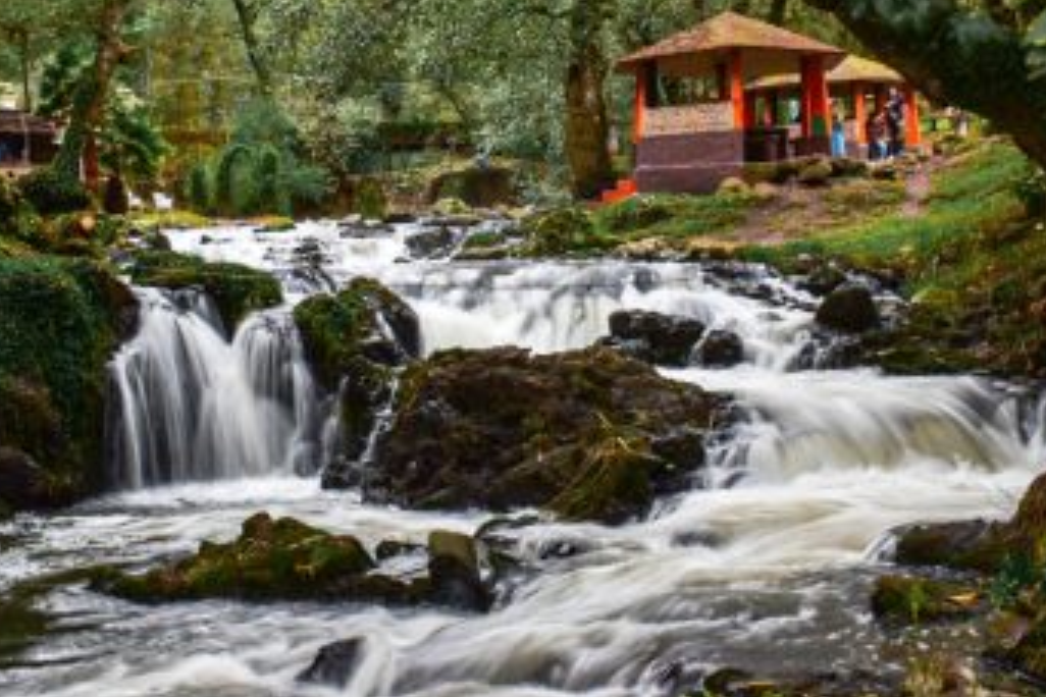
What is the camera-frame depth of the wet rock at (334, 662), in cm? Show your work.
Opposite edges: (296, 680), (363, 638)
Actual size parallel to the image plane ≈ 39.5 cm
Size in pixels = √((363 − 296)² + (680 − 638)²) = 79 px
Focal length ≈ 1300 px
Depth = focal length × actual size ÷ size in pixels = 1300 × 39.5 ÷ 79 = 650.0 cm
